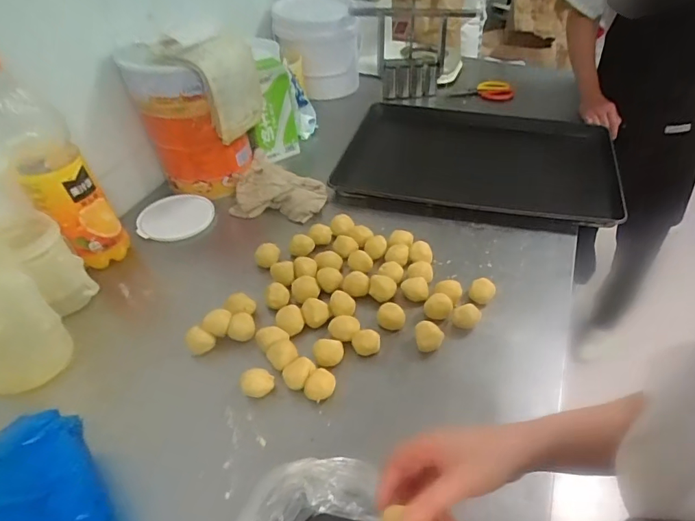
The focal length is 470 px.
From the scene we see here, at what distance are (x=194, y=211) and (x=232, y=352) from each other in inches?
13.88

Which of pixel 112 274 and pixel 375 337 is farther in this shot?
pixel 112 274

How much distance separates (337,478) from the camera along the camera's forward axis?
0.517 m

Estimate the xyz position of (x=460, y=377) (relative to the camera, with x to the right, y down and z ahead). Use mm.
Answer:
(166, 172, 667)

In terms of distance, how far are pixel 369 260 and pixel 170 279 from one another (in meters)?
0.397

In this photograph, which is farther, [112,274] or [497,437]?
[112,274]

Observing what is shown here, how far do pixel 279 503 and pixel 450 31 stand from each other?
128.1 centimetres

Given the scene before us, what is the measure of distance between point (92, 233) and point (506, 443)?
739mm

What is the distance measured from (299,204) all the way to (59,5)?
0.468 metres

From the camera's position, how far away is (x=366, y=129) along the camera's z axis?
1.336 m

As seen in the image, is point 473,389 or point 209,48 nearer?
point 473,389

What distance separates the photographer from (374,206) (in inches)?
39.73

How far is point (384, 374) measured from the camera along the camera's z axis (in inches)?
26.60

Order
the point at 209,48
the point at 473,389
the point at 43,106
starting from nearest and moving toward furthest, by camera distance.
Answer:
the point at 473,389, the point at 43,106, the point at 209,48

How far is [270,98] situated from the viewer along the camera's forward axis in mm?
1033

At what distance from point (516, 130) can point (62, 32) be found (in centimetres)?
99.2

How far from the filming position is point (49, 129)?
79.5cm

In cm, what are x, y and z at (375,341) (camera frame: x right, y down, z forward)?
(4.5, 12.2, 70.0)

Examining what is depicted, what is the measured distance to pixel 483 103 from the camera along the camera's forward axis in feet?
4.034

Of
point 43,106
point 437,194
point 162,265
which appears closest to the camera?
point 43,106

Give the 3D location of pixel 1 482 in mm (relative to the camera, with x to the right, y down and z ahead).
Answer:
(-350, 233, 544)

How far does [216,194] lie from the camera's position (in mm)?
1032

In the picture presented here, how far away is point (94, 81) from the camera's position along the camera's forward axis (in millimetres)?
971
